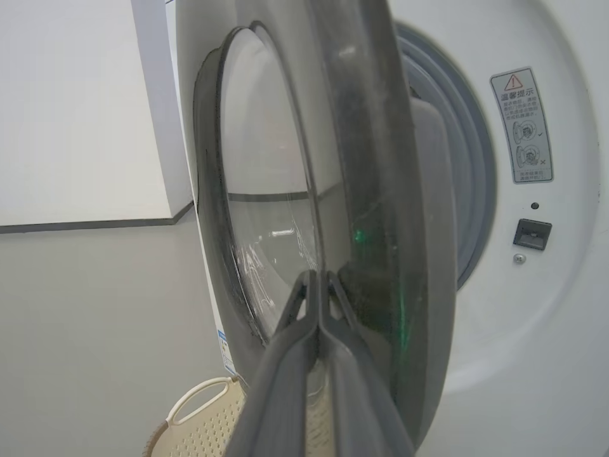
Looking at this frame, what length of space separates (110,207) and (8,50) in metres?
0.717

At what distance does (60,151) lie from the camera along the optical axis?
134.9 cm

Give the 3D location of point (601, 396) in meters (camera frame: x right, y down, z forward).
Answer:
(0.194, 0.110, 0.192)

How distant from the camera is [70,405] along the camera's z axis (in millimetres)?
575

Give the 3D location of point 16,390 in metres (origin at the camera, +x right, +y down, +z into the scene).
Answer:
(-0.578, 0.326, 0.602)

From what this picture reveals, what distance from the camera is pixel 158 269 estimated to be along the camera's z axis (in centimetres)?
106.7

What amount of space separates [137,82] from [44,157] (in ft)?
1.844

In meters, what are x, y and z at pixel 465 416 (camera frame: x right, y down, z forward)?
(0.141, 0.165, 0.266)

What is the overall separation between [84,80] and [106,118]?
16.4cm

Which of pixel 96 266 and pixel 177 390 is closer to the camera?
pixel 177 390

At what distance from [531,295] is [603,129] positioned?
11.7 centimetres

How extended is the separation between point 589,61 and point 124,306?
40.16 inches

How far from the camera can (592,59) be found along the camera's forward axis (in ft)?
0.505

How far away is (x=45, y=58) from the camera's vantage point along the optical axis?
3.943 feet

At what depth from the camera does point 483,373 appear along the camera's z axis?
0.818 feet

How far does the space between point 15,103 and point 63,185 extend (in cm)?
37.5

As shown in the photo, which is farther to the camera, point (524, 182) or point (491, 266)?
point (491, 266)

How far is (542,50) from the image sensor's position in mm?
173

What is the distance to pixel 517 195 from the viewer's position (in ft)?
0.682

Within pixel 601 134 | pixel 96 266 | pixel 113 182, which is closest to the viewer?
pixel 601 134

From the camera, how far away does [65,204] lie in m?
1.424

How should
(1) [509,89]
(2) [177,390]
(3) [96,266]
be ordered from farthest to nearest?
(3) [96,266], (2) [177,390], (1) [509,89]
